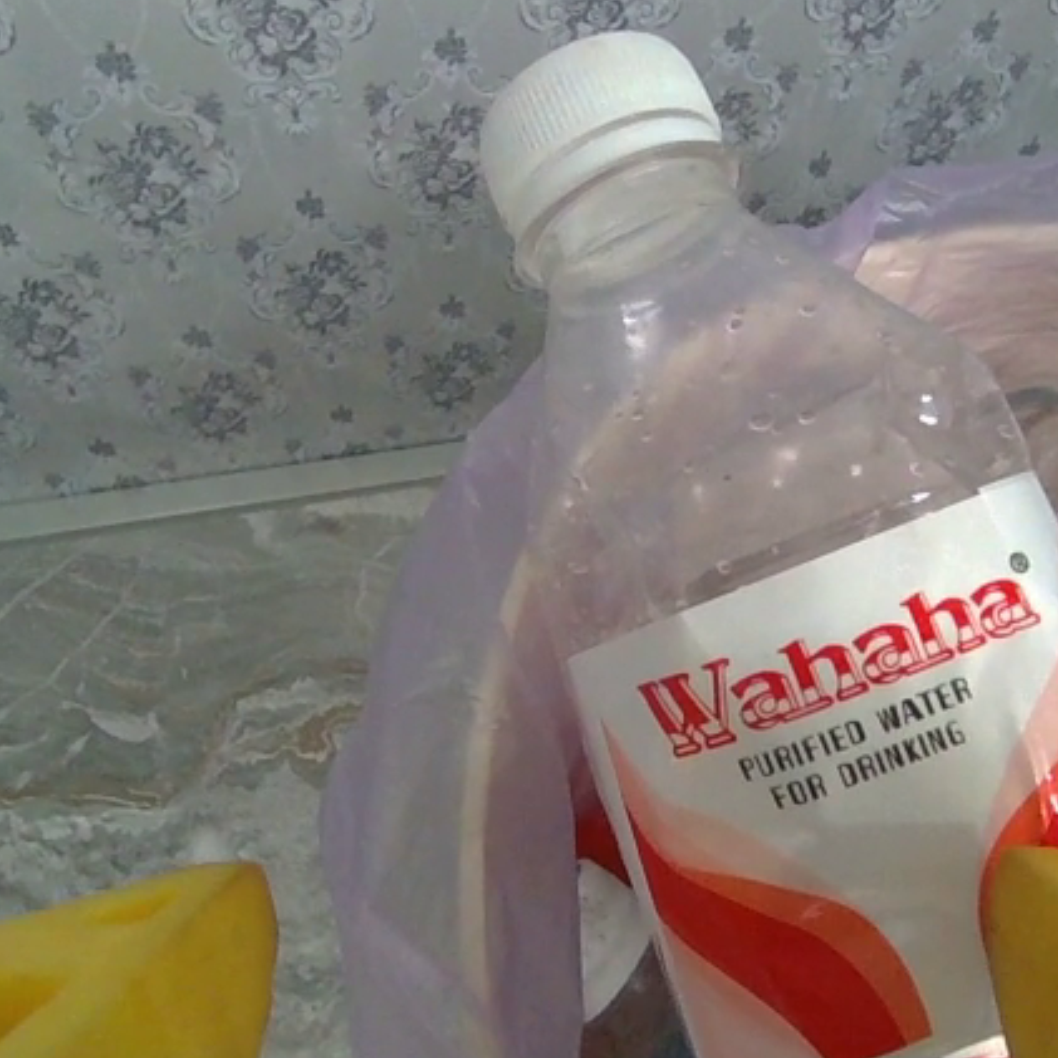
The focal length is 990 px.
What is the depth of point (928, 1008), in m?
0.10
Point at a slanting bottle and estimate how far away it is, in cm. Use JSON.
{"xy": [853, 682], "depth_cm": 9.6}
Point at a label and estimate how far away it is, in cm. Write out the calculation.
Position in the image: (825, 745)
Edge pixels: (794, 568), (985, 1036)
Apparent size = √((985 - 794)² + (1036 - 568)²) = 505 px
Real size ≈ 5.0 cm
Distance = focal length · real size / apparent size = 990 · 5.0 / 505 = 9.8 cm
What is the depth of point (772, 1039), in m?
0.10
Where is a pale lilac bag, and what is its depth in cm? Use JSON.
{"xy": [1041, 255], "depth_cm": 18.2}
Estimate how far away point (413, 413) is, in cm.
52.2
